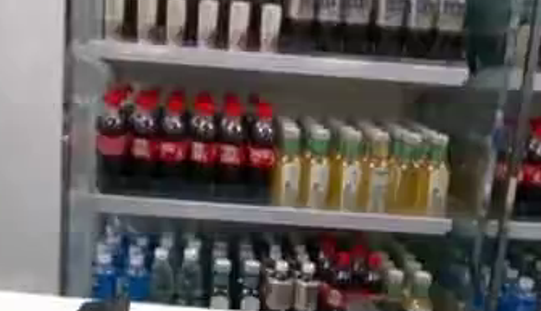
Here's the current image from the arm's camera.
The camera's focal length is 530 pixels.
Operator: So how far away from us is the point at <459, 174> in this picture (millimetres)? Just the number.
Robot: 1339
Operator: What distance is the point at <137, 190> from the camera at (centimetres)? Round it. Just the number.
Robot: 127
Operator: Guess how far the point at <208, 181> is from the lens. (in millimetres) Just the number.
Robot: 1299
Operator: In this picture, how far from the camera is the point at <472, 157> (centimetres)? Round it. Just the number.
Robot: 129
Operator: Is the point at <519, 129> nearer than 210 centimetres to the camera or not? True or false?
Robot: True
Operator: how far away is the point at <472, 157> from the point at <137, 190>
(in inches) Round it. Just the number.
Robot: 31
